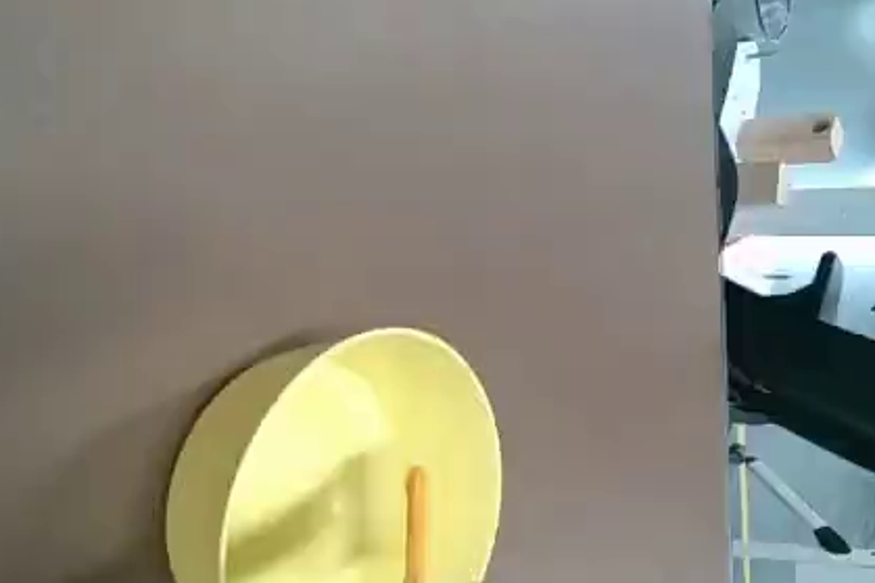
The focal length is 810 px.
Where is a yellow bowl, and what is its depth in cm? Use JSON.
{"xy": [289, 498], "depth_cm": 26.7}
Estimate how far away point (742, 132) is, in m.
2.09
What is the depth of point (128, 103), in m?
0.21
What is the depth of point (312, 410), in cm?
27.1
